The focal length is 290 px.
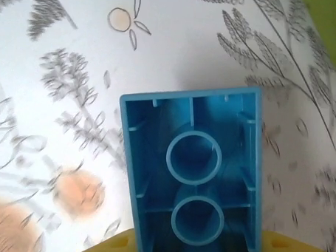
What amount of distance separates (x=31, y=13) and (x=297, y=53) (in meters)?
0.096

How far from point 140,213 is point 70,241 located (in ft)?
0.192

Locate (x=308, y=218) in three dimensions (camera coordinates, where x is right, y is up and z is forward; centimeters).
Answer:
(5.3, -3.5, 10.2)

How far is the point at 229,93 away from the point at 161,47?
0.152 feet

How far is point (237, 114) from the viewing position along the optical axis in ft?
0.269

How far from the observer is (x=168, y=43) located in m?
0.104

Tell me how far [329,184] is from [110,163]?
82 millimetres

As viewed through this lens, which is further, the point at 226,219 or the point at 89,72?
the point at 89,72

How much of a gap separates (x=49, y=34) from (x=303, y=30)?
0.090m

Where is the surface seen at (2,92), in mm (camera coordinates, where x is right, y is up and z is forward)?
(-61, 12, 114)

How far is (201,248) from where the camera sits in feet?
0.240

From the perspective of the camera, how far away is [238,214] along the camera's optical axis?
8.0 centimetres

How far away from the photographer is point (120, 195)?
111 millimetres

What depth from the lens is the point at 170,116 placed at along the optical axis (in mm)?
87

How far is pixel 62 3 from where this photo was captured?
0.108 meters

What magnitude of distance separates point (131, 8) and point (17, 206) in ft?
0.285

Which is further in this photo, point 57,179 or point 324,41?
point 57,179

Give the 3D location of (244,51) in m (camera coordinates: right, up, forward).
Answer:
(0.027, 0.026, 0.101)

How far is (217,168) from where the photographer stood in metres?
0.069

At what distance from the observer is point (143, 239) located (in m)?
0.072
